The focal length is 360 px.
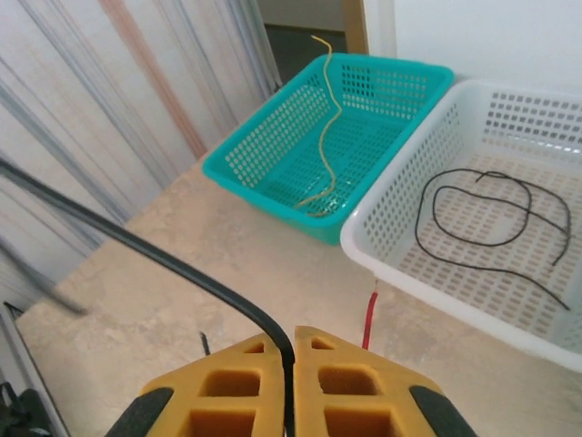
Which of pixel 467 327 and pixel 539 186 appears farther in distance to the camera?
pixel 539 186

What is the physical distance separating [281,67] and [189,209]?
7.310ft

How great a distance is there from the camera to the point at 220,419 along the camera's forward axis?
0.06 m

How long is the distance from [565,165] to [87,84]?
0.75 m

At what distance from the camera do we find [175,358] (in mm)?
483

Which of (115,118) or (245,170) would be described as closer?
(245,170)

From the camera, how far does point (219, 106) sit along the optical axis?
82.6cm

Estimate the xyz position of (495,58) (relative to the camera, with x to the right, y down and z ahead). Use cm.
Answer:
(33.4, -25.5, 57.5)

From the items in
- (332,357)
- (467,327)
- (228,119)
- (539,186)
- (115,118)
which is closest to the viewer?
(332,357)

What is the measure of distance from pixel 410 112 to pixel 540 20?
0.21m

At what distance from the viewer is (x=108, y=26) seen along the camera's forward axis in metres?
0.60

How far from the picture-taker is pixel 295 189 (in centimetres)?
61.5

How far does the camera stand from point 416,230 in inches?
19.13

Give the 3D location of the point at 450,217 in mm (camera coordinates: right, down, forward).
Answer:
(224, 1, 494)

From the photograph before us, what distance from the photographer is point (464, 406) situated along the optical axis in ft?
1.18

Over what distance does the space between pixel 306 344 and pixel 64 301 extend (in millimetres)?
664

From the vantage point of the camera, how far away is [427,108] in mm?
502
